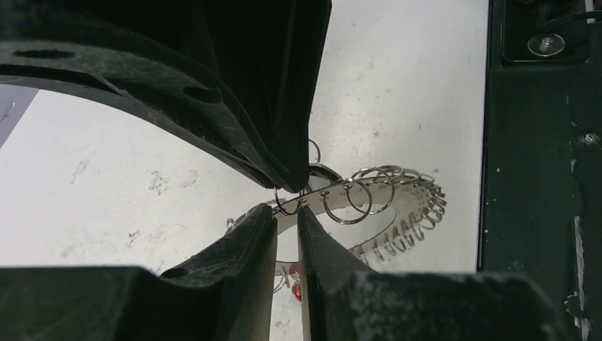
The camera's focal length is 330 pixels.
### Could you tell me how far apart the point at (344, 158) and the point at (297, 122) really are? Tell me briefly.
Around 22.3 centimetres, point to point.

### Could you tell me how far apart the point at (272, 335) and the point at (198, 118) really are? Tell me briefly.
Around 24.8 centimetres, point to point.

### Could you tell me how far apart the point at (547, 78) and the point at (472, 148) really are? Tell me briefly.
Around 10.0 centimetres, point to point.

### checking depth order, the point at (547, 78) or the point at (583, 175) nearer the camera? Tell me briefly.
The point at (583, 175) is closest.

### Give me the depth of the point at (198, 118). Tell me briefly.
The point at (198, 118) sits about 9.6 centimetres away.

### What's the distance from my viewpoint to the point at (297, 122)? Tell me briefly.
12.6 centimetres from the camera.

